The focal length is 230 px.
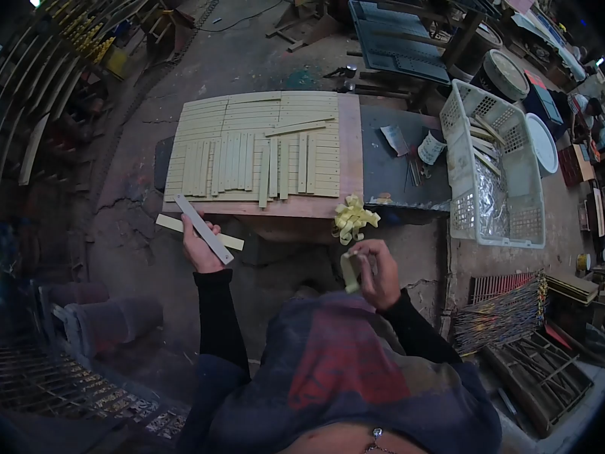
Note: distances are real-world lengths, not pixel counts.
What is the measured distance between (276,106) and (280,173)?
0.764 feet

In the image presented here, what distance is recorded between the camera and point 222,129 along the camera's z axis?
0.654m

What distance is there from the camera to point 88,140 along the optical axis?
5.972 ft

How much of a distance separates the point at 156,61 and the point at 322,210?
281.9cm

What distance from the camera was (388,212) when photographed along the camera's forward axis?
1.200 meters

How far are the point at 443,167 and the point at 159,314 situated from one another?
203.7 cm

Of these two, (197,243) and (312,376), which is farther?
(197,243)

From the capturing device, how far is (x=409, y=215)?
3.549 feet

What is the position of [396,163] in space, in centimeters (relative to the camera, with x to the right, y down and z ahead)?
(28.0, -18.8, 63.4)

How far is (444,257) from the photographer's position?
4.256 ft

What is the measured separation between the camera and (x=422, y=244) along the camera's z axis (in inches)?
53.39

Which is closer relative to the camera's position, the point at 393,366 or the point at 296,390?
the point at 296,390

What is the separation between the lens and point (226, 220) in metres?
1.475

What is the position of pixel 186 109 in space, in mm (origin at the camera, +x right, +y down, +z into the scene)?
(-407, -417, 671)

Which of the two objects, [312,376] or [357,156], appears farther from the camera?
[357,156]

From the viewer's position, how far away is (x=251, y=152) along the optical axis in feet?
2.066

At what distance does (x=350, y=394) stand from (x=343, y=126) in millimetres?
651

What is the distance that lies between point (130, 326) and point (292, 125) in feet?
5.275

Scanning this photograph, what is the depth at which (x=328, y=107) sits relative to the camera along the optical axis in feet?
2.090

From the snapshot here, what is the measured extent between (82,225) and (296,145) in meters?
2.646

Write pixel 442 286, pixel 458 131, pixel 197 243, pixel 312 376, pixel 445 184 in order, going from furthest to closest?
pixel 442 286
pixel 445 184
pixel 458 131
pixel 197 243
pixel 312 376

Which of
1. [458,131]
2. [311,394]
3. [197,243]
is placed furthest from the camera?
[458,131]

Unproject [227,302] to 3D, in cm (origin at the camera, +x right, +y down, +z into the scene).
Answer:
(-13.1, 13.3, 37.9)
